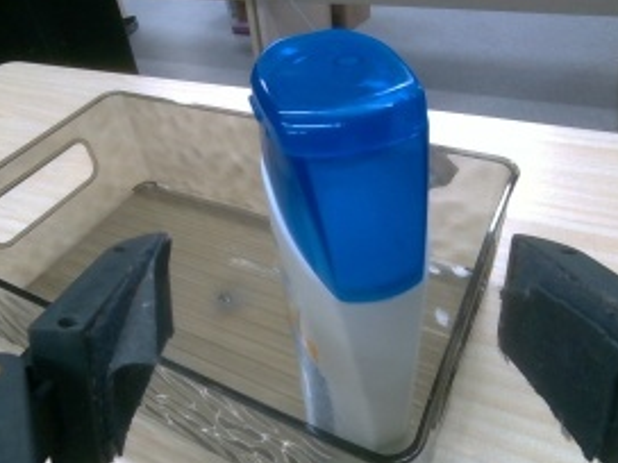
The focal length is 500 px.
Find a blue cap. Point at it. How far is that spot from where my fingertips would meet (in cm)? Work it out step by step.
Where the fingertips would meet: at (329, 257), depth ≈ 11.2 cm
Blue cap: at (339, 94), depth ≈ 9.4 cm
Forward = object depth - fingertip depth = 9.4 - 11.2 = -1.8 cm
Right of the fingertips ≈ 0.1 cm
Down from the fingertips ≈ -3.2 cm
Straight-line distance = sqrt(forward^2 + right^2 + down^2) = sqrt((-1.8)^2 + 0.1^2 + (-3.2)^2) = 3.7 cm
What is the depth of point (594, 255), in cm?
27.9
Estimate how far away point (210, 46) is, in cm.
218.7
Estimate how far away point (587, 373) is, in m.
0.075
